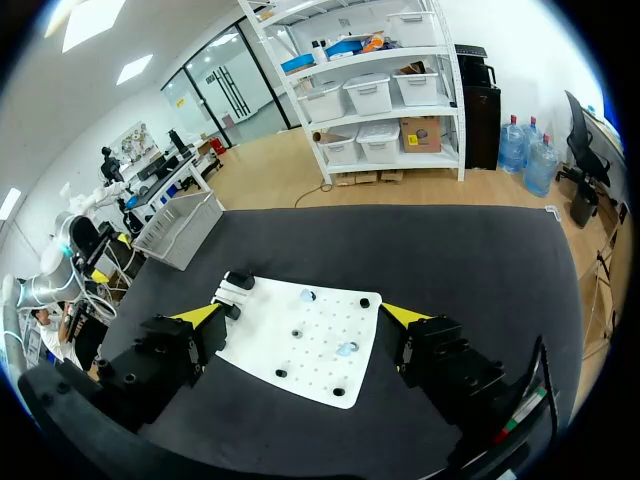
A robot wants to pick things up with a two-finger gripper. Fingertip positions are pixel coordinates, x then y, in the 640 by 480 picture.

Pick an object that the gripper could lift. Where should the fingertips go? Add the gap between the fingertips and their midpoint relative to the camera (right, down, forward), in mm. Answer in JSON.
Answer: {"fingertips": [[302, 304], [314, 286]], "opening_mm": 33, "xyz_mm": [1, 91, 301]}

